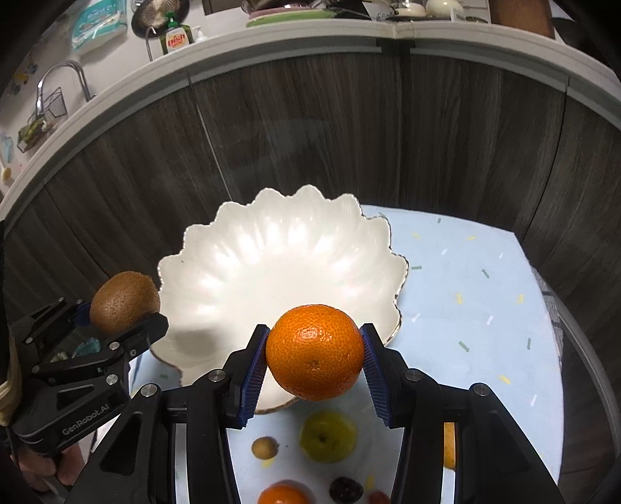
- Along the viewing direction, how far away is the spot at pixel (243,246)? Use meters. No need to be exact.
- 0.33 meters.
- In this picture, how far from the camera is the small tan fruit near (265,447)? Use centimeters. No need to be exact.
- 16 centimeters.
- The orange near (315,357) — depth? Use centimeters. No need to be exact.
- 9 centimeters.
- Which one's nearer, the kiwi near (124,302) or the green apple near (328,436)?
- The kiwi.
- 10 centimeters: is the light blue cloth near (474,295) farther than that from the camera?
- Yes.
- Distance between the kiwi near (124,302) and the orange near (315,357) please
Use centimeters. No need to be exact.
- 13 centimeters.
